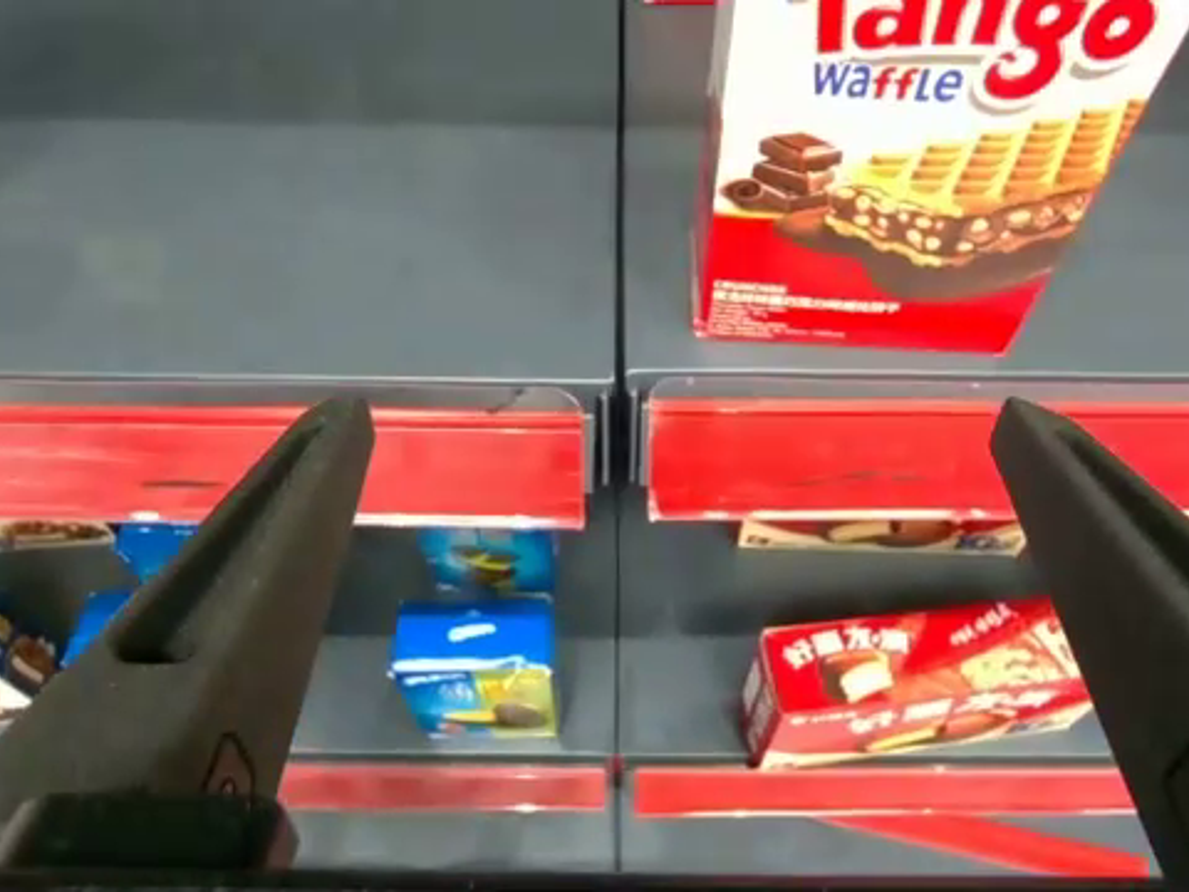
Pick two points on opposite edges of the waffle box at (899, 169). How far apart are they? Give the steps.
Actual span ~ 9.6 cm
Opposite edges: (706, 163), (1103, 177)
Span in the image = sqrt((1103 - 706)**2 + (177 - 163)**2) = 397 px
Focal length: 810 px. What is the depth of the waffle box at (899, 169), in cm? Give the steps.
Distance = focal length * actual span / span in the image = 810 * 9.6 / 397 = 19.6 cm
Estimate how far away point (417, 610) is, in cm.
49.5
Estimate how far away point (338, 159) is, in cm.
31.3
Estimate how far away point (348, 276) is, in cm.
27.3
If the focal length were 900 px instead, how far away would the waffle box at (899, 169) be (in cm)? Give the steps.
Distance = focal length * actual span / span in the image = 900 * 9.6 / 397 = 21.8 cm
